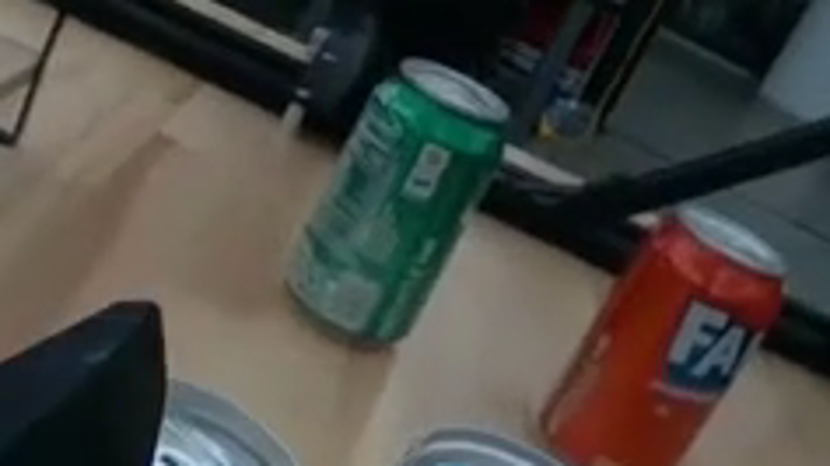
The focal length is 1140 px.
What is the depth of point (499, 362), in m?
0.57
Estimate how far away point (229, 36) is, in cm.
79.9
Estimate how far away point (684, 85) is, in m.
5.17
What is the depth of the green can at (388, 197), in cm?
50.3
